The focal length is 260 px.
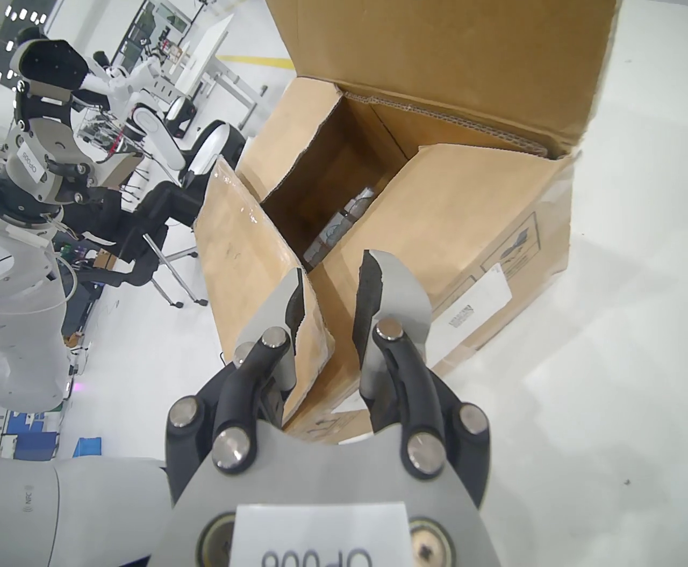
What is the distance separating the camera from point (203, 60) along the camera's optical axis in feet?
5.12

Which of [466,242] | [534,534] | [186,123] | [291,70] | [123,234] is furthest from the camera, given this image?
[186,123]

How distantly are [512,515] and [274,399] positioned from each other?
24.7 centimetres

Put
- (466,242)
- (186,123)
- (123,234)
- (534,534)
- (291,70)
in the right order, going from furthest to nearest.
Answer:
(186,123) > (291,70) > (123,234) > (534,534) > (466,242)

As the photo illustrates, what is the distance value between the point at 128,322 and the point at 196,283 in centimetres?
156.0

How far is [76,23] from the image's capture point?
3.98m

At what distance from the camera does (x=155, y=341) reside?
2.35 meters

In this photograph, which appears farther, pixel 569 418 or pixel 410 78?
pixel 569 418

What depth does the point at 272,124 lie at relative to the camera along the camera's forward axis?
28.6 centimetres

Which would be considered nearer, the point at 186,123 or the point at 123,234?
the point at 123,234

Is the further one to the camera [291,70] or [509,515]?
[291,70]

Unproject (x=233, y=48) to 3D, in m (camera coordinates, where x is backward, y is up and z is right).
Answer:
(-3.453, 3.206, -1.417)

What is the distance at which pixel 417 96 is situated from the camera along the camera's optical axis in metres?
0.14

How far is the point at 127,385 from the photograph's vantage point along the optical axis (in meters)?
2.48

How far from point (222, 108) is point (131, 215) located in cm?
206.1

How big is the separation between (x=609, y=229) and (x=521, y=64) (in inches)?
7.83

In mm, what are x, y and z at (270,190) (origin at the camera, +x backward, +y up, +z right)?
(-248, 81, -62)

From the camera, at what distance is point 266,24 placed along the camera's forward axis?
295.4 centimetres

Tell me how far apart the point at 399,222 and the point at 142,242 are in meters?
1.96

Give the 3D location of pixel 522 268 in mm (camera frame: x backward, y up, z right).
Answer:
(-145, 4, 110)

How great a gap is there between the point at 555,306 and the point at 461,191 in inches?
6.26

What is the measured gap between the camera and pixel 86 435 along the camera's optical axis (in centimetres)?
278.1

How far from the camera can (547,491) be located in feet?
0.58
